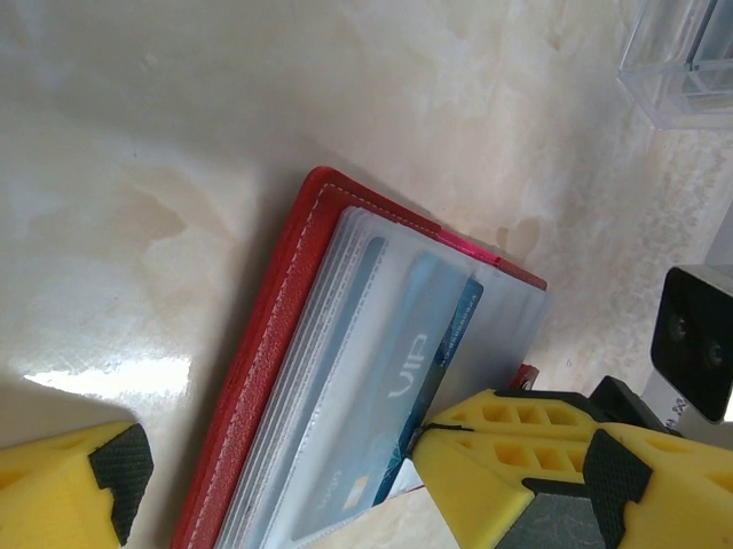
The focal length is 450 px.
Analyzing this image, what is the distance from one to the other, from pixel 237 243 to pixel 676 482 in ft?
0.287

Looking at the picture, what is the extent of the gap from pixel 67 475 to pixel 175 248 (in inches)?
1.65

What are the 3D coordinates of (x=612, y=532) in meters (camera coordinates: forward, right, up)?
(0.086, 0.049, -0.049)

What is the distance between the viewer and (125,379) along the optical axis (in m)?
0.088

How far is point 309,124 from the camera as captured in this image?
97 millimetres

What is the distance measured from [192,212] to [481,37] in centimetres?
9.5

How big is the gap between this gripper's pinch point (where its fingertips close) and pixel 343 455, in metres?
0.034

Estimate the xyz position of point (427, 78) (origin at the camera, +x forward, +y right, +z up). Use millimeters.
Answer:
(116, 18, 52)

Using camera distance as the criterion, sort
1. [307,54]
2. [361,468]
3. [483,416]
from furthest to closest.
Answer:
[483,416], [361,468], [307,54]

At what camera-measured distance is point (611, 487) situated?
8.6cm

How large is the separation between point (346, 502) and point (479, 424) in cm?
5.3

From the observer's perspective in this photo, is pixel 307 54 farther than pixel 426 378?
No

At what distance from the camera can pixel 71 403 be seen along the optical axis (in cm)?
8.2

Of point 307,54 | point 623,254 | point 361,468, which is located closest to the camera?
point 307,54

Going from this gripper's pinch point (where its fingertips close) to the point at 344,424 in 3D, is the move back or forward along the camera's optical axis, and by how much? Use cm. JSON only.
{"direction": "forward", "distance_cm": 2.4}

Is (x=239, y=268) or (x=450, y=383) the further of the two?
(x=450, y=383)

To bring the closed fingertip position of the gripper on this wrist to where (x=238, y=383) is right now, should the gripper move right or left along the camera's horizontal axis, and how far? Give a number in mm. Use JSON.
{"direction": "left", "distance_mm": 27}

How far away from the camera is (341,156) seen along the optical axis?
0.106 meters

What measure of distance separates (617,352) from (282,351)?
0.412 meters

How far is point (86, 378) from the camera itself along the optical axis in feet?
0.270

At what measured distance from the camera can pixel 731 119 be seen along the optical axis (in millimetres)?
223

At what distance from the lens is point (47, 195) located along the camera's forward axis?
0.068m

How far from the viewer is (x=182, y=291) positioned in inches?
3.53

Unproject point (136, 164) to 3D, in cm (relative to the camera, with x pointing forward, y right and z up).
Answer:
(7.6, -3.7, 1.9)

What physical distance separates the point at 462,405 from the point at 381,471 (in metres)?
0.041

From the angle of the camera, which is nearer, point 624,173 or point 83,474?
point 83,474

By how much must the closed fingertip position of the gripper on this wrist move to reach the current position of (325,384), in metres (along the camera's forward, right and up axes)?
(0.012, -0.009, 0.009)
